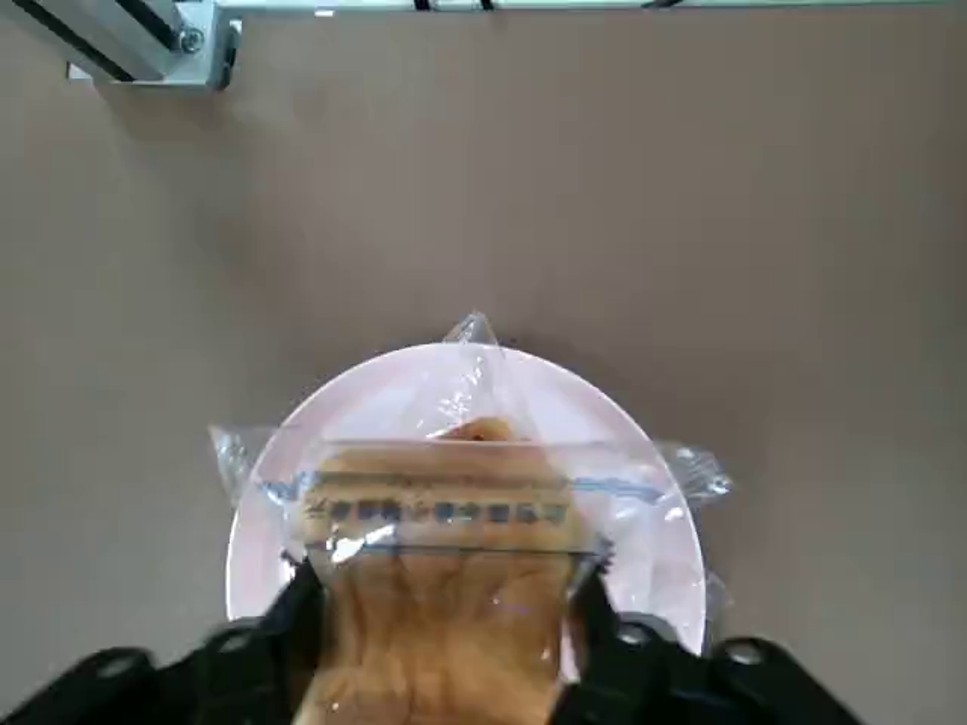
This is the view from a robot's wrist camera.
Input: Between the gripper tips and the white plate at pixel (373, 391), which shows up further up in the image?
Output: the white plate at pixel (373, 391)
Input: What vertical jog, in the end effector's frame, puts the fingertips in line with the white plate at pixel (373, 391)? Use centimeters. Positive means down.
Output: -3.4
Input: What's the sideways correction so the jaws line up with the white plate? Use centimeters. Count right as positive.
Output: -3.8
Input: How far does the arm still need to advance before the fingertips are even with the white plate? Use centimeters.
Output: 8.9
